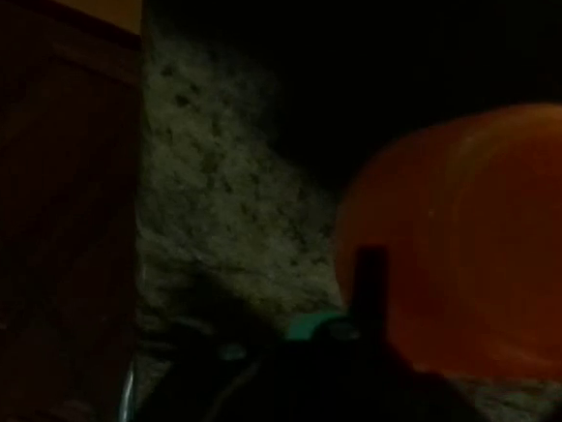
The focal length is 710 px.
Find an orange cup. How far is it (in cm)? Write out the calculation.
Pixel: (509, 201)
Endpoints: (498, 378), (511, 107)
Apparent size = √((511 - 498)² + (378 - 107)²) = 271 px
Actual size ≈ 5.5 cm
Depth = focal length × actual size / apparent size = 710 × 5.5 / 271 = 14.4 cm
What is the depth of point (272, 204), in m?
0.29
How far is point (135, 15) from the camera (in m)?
1.37
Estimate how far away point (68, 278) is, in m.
0.97
